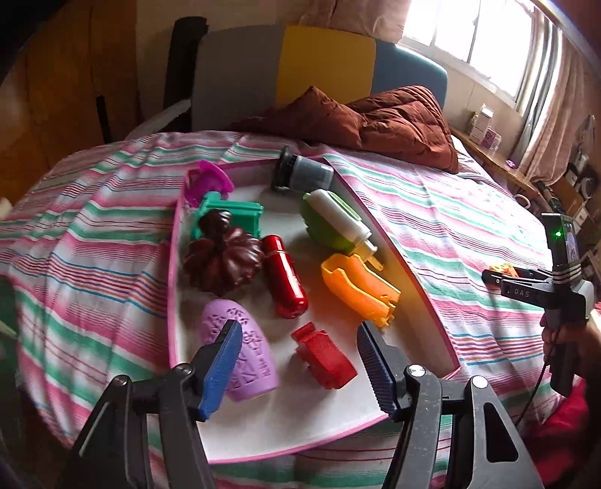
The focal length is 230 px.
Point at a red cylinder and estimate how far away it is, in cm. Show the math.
Position in the image: (284, 286)
Endpoints: (266, 281), (295, 272)
Size in the image = √((295 - 266)² + (281 - 272)²) = 30 px
Real size ≈ 2.4 cm
Distance from the camera = focal length × real size / size in the image = 230 × 2.4 / 30 = 18.4 cm
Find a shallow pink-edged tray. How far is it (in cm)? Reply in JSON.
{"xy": [299, 416], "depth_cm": 12.9}
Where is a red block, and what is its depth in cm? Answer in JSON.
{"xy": [330, 367], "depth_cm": 12.3}
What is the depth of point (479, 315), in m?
0.20
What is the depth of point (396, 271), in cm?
19.5
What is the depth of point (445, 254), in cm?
25.7
